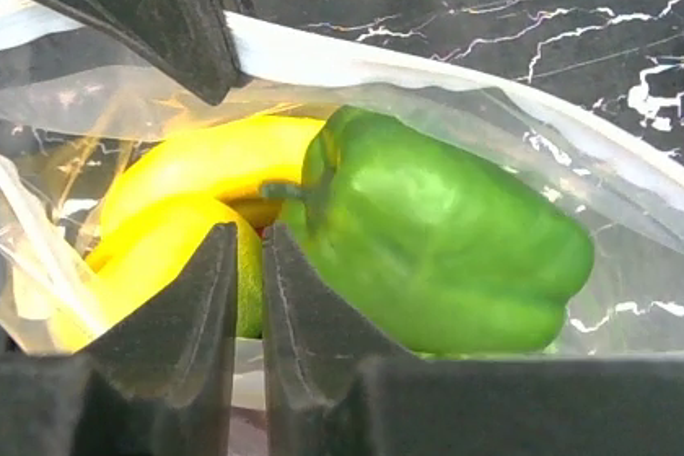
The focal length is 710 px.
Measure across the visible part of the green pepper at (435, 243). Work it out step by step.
Physical size ≈ 9.2 cm
Edges: (306, 150), (558, 332)
Apparent size = √((558 − 306)² + (332 − 150)²) = 311 px
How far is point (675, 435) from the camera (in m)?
0.032
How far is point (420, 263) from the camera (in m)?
0.192
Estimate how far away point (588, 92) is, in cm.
33.5
